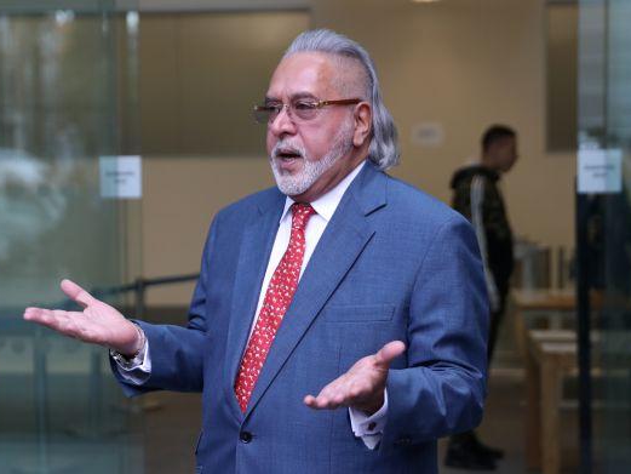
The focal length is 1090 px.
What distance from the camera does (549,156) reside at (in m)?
9.01

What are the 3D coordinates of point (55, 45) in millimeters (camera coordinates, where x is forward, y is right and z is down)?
(4263, -1023, -752)

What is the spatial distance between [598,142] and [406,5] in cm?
497

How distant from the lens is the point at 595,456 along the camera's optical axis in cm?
436

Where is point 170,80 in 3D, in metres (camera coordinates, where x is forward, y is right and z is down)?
(8.84, -1.18, -1.27)

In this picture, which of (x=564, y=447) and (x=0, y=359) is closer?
(x=0, y=359)

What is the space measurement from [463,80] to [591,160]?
491 cm

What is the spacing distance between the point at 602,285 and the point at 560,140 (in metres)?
4.89

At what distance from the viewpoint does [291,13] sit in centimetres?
888

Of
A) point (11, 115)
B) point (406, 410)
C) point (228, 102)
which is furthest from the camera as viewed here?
point (228, 102)

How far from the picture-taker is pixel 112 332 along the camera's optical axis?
78.1 inches

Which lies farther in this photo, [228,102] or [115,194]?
[228,102]

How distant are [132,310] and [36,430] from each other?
2.04 ft

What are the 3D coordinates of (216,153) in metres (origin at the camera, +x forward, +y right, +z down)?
(9.02, -0.82, -0.69)

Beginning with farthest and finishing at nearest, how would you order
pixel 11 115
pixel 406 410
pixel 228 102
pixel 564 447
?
pixel 228 102
pixel 564 447
pixel 11 115
pixel 406 410

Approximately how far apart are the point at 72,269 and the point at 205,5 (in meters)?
4.97

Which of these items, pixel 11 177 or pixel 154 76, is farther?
pixel 154 76

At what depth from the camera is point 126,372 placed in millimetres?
2105

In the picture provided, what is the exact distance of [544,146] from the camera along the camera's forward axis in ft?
29.5

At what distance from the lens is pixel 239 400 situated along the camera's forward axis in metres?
2.05

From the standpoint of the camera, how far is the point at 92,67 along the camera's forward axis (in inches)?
169

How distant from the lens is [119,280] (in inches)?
172

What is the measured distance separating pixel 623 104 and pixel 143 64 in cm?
545
